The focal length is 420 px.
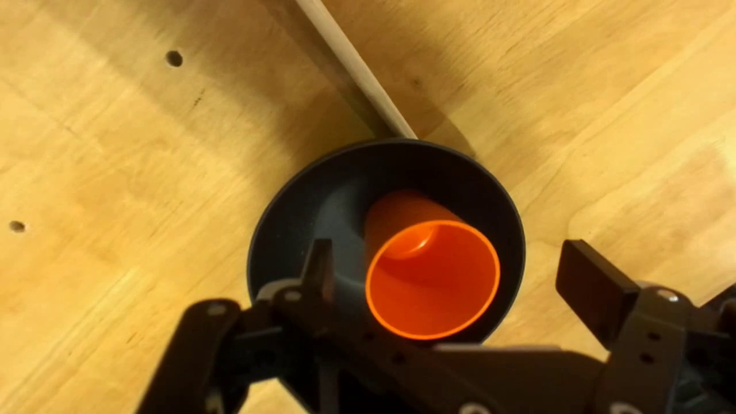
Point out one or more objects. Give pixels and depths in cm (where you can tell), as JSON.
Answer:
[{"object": "cup", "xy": [433, 282]}, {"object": "handle", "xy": [359, 69], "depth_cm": 25.9}, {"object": "bowl", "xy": [294, 223], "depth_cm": 27.9}]

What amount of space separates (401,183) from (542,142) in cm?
10.9

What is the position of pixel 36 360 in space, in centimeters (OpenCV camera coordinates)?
(-25.8, 11.7, 32.6)

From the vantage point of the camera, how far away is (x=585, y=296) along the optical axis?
0.467ft

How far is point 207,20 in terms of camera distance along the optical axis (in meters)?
0.249

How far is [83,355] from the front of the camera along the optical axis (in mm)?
330

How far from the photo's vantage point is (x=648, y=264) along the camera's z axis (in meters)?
0.359

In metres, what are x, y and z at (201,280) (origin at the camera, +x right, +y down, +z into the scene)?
(-0.126, 0.053, 0.316)

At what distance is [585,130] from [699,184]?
0.115 metres

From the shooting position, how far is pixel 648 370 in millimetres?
81

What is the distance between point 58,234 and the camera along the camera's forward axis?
0.949 ft

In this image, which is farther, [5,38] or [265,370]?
[5,38]

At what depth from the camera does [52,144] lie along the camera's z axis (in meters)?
0.266

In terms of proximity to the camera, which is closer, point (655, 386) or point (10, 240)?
point (655, 386)

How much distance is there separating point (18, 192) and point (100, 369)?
0.501 ft

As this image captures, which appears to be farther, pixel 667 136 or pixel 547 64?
pixel 667 136

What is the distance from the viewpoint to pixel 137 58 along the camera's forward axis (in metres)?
0.252

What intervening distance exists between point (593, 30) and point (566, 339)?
259 mm
